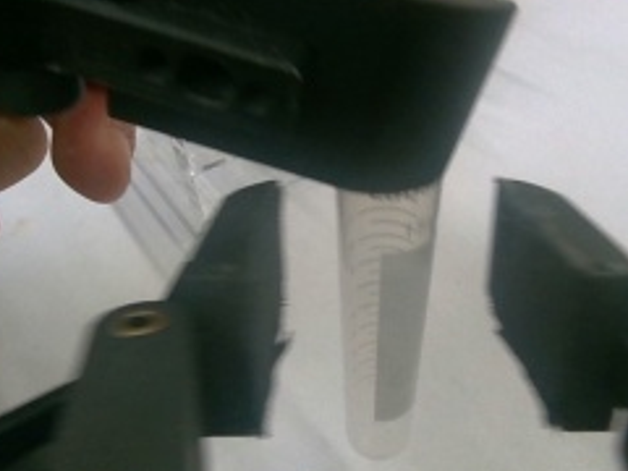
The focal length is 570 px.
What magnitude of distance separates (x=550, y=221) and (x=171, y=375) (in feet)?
0.233

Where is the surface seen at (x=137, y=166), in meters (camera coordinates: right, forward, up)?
(-0.086, 0.283, 0.034)

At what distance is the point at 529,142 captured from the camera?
0.271 m

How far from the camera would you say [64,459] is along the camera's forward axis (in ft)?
0.207

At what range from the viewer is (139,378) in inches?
2.92

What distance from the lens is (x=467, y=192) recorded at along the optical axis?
24.8cm

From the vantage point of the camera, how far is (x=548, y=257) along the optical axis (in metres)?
0.096

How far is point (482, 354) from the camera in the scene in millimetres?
188

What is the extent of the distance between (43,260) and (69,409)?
0.625 feet

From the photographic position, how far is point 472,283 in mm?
211

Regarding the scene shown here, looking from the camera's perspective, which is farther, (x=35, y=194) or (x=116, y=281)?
(x=35, y=194)

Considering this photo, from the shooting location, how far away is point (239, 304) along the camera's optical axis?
0.091m

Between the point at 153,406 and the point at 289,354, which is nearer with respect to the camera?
the point at 153,406

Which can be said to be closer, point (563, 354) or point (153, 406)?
point (153, 406)

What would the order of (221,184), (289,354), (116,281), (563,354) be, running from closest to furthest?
(563,354)
(289,354)
(116,281)
(221,184)

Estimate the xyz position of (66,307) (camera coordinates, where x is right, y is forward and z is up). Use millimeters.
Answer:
(-94, 222, -27)

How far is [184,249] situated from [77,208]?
6.3 cm

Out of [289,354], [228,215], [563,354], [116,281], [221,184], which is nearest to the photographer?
[563,354]

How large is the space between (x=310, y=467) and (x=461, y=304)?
0.079 metres

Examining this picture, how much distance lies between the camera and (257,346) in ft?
0.317

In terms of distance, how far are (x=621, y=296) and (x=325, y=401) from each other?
4.51 inches

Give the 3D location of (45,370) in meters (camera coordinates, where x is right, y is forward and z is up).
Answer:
(-0.092, 0.202, -0.047)

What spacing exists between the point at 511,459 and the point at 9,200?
0.243m
